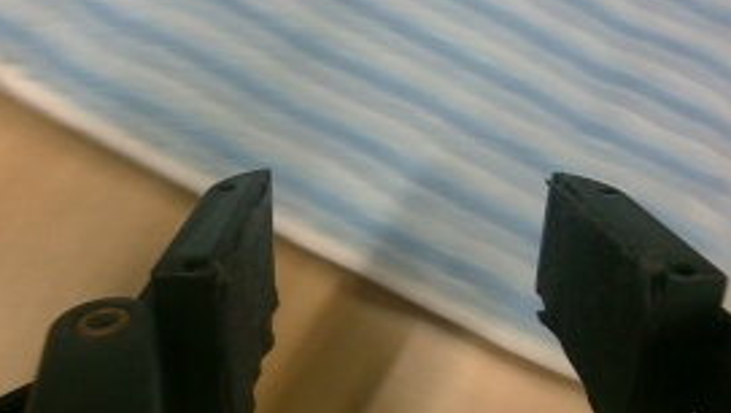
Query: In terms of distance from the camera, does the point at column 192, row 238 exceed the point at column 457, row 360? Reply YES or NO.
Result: NO
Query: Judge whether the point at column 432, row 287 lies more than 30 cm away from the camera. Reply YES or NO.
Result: NO
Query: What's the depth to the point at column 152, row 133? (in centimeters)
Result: I'd estimate 15.6 cm.
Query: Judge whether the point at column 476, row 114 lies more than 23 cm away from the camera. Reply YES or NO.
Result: NO
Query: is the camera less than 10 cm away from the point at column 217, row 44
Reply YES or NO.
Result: NO
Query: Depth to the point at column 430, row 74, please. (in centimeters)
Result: It's 16.9 cm away.
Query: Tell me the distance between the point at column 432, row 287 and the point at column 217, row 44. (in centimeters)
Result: Just about 9.0 cm.
